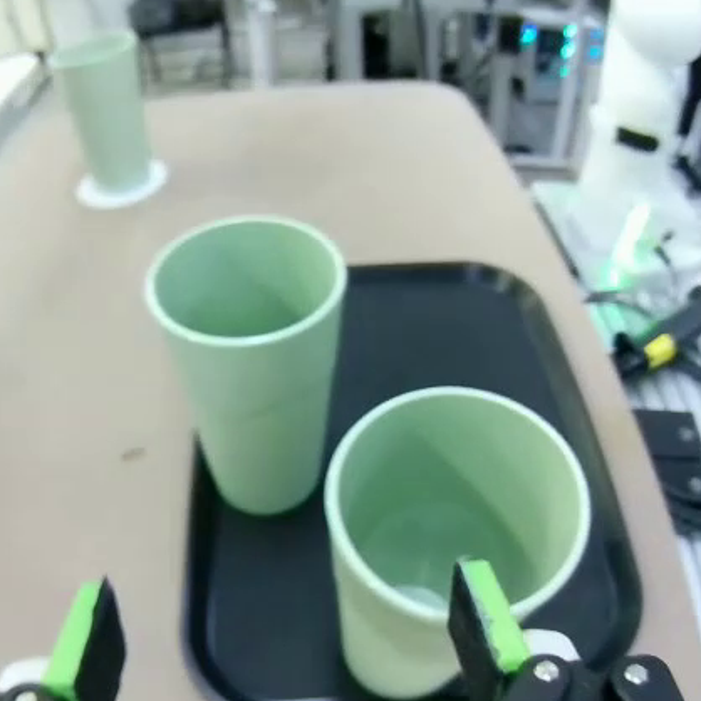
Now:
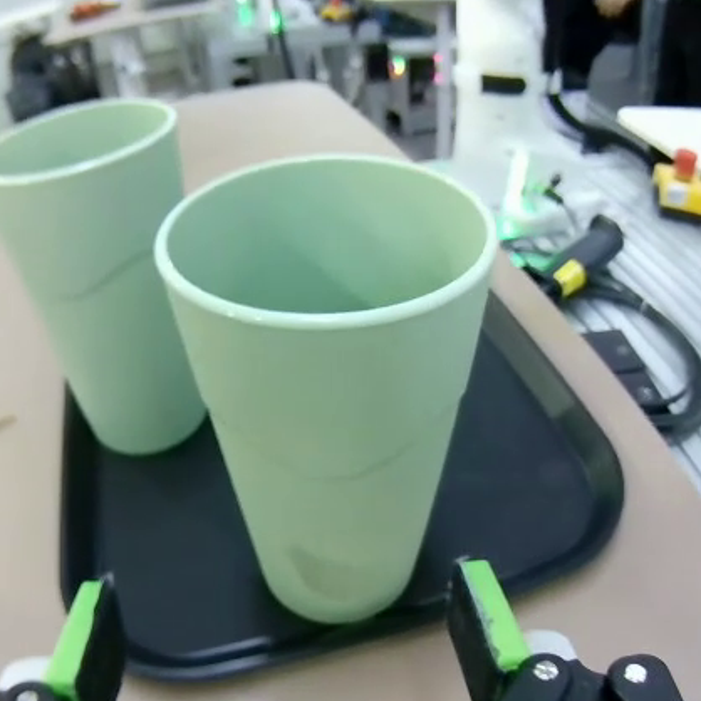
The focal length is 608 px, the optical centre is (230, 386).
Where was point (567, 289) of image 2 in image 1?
[654, 362]
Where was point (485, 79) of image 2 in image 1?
[621, 131]
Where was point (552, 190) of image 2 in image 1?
[662, 247]
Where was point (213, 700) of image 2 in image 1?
out of view
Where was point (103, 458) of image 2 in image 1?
[222, 510]
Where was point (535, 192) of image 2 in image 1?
[647, 246]
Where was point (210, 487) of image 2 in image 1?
[311, 557]
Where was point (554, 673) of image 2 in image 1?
on the gripper
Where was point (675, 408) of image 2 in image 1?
out of view
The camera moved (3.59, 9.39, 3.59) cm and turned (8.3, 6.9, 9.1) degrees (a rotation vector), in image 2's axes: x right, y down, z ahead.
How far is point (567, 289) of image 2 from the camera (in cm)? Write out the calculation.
In image 1: (654, 362)
Lens distortion: too large to triangulate
Depth ~ 58.4 cm
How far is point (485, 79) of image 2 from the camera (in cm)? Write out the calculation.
In image 1: (621, 131)
Lens distortion: too large to triangulate
Depth ~ 64.3 cm
